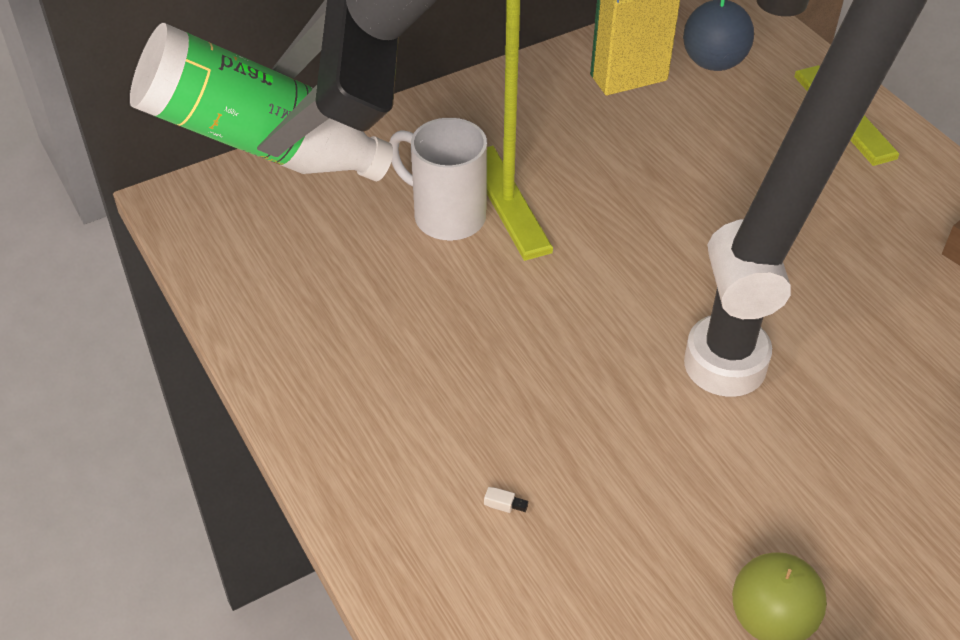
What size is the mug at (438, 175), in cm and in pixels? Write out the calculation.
Real span ≈ 11.5 cm
Edges: (438, 119), (438, 238)
Apparent span = 238 − 119 = 119 px
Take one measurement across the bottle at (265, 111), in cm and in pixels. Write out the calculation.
Real span ≈ 18.4 cm
Edges: (139, 61), (390, 161)
Apparent span = √((390 − 139)² + (161 − 61)²) = 270 px
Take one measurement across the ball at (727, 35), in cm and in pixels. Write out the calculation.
Real span ≈ 6.5 cm
Edges: (683, 35), (753, 35)
Apparent span = 753 − 683 = 70 px
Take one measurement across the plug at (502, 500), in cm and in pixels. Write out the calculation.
Real span ≈ 3.6 cm
Edges: (485, 495), (527, 507)
Apparent span = √((527 − 485)² + (507 − 495)²) = 44 px
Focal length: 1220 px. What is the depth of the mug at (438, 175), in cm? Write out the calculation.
Depth = focal length × real span ÷ apparent span = 1220 × 11.5 ÷ 119 = 117.9 cm
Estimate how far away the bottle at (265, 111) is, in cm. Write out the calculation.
Depth = focal length × real span ÷ apparent span = 1220 × 18.4 ÷ 270 = 83.1 cm
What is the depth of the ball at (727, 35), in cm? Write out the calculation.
Depth = focal length × real span ÷ apparent span = 1220 × 6.5 ÷ 70 = 113.3 cm
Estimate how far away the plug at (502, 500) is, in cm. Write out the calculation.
Depth = focal length × real span ÷ apparent span = 1220 × 3.6 ÷ 44 = 99.8 cm
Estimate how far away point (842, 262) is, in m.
1.179
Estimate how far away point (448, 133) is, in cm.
118.5
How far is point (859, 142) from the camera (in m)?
1.281
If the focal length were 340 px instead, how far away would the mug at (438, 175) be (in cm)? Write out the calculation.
Depth = focal length × real span ÷ apparent span = 340 × 11.5 ÷ 119 = 32.9 cm
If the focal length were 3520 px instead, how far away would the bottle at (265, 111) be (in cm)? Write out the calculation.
Depth = focal length × real span ÷ apparent span = 3520 × 18.4 ÷ 270 = 239.9 cm
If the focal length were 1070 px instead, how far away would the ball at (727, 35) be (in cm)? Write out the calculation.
Depth = focal length × real span ÷ apparent span = 1070 × 6.5 ÷ 70 = 99.4 cm
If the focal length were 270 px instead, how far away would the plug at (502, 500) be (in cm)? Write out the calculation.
Depth = focal length × real span ÷ apparent span = 270 × 3.6 ÷ 44 = 22.1 cm
